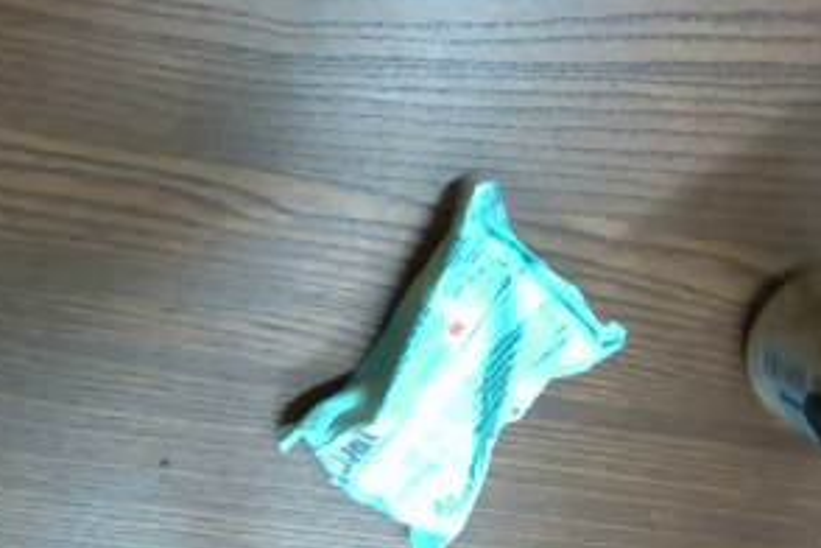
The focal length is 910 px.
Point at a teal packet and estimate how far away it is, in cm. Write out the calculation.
Position in the image: (495, 328)
Edges: (365, 504), (545, 269)
Size in the image = sqrt((545 - 365)**2 + (504 - 269)**2) = 296 px
Physical size ~ 11.0 cm
Depth = focal length * physical size / size in the image = 910 * 11.0 / 296 = 33.8 cm
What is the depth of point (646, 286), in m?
0.352
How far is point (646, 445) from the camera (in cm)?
37.3
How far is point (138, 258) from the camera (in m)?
0.323
